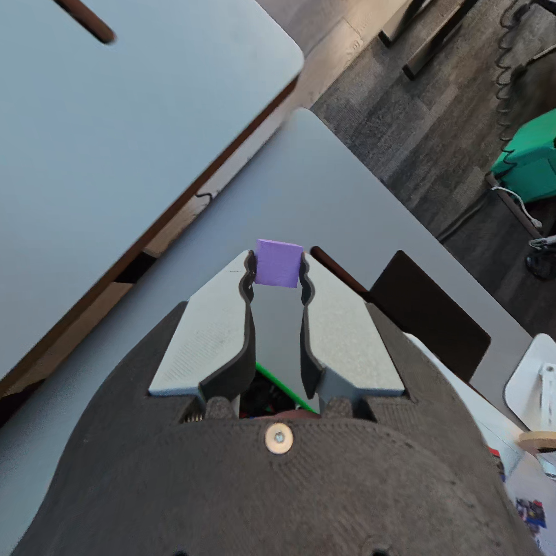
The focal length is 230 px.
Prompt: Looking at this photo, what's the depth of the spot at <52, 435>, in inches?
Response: Around 10.7 in.

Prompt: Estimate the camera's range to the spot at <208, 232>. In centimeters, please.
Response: Around 31.9 cm.

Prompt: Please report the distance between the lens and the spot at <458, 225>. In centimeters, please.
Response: Around 131.0 cm.

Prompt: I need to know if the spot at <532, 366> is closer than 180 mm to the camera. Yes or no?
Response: No.

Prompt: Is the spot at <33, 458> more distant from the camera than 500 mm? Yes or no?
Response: No.

